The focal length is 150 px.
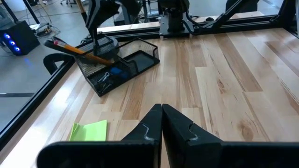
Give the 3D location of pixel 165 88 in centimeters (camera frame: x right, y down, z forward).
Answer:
(3.8, 0.8, 37.9)

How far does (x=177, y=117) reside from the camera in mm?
81

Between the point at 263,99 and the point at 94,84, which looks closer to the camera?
the point at 263,99

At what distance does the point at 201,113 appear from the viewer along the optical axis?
30.8 cm

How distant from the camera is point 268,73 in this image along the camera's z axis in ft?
1.195

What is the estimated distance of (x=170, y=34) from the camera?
22.18 inches

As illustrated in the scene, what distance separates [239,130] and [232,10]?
1.387ft

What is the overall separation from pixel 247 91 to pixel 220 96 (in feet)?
0.200

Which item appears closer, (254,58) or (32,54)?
(254,58)

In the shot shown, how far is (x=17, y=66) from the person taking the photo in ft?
8.482

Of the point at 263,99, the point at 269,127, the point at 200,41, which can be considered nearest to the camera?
the point at 269,127

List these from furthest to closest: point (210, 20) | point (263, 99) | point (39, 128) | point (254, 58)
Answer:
point (210, 20) > point (254, 58) > point (39, 128) > point (263, 99)

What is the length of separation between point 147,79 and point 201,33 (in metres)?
0.307

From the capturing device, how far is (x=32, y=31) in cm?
328.5

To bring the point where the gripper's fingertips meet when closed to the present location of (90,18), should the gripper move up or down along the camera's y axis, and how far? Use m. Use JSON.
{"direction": "up", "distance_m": 0.176}

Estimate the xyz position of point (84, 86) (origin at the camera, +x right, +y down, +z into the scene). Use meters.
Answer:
(-0.187, 0.004, 0.431)

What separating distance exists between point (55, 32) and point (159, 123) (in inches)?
170.04

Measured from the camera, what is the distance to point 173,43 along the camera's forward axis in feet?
1.807

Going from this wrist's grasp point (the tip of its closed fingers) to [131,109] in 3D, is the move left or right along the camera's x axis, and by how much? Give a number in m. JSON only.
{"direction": "left", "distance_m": 0.054}

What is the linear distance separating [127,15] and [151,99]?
59.06 inches

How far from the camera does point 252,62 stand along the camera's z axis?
1.324ft

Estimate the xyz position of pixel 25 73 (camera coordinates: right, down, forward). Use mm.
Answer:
(-1962, -184, 2358)

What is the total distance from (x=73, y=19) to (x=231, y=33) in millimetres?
4454

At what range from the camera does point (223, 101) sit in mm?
322

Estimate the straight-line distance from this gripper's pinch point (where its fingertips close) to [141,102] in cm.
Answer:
24.6

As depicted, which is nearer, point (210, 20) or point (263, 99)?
point (263, 99)

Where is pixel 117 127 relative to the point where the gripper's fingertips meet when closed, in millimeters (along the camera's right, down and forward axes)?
(-79, 68, 201)
